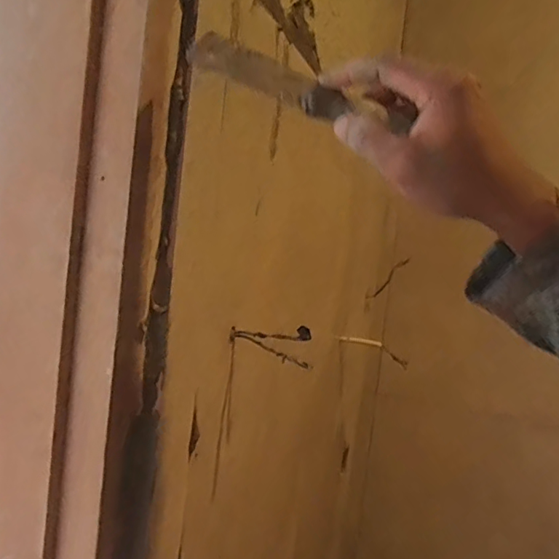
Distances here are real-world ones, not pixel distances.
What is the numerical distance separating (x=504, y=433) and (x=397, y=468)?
362 mm

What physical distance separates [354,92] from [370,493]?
4.873 feet

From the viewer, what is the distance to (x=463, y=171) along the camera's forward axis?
296 mm

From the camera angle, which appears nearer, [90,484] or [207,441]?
[90,484]

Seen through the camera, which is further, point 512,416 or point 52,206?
point 512,416

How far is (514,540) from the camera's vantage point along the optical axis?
1365 millimetres

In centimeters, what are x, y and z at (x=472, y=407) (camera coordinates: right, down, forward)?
(51.9, 34.5, 134.7)

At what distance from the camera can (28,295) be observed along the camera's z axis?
37.4cm

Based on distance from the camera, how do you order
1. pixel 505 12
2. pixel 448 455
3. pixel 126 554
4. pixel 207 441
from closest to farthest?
pixel 126 554 → pixel 207 441 → pixel 448 455 → pixel 505 12

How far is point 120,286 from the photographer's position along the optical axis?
0.362m

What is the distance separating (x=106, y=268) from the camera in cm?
36.2

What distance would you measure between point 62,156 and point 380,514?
1.527m

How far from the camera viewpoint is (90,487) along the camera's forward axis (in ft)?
1.227

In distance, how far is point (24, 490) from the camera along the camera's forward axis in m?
0.380

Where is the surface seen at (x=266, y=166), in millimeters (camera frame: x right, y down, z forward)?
(-14, -124, 549)

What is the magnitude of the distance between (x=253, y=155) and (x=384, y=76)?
22.5 cm

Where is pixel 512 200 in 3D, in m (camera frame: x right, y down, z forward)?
(0.136, -0.046, 0.292)

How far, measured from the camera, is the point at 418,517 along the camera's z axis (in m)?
1.516

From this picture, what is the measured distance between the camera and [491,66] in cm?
174.6

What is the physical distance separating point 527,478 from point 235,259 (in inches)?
46.35

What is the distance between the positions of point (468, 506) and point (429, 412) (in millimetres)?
287

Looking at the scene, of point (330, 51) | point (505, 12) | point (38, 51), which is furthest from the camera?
point (505, 12)
